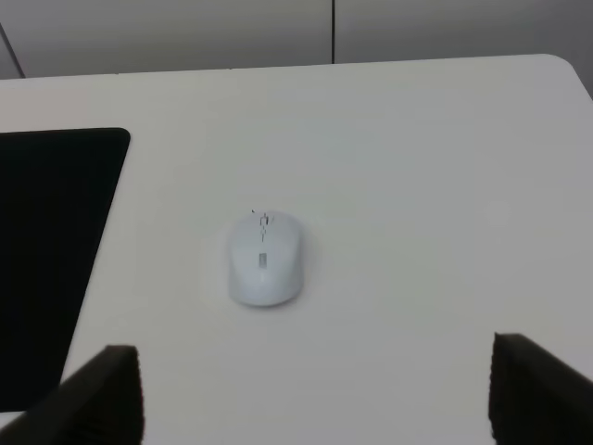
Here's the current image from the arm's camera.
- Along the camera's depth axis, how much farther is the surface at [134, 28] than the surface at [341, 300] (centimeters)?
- approx. 26.0 centimeters
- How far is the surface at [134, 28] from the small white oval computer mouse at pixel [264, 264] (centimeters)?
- approx. 42.1 centimeters
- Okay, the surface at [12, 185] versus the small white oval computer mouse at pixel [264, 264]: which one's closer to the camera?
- the small white oval computer mouse at pixel [264, 264]
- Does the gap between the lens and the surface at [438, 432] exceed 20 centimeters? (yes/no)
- yes
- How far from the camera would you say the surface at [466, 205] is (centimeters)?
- approx. 50.5 centimeters
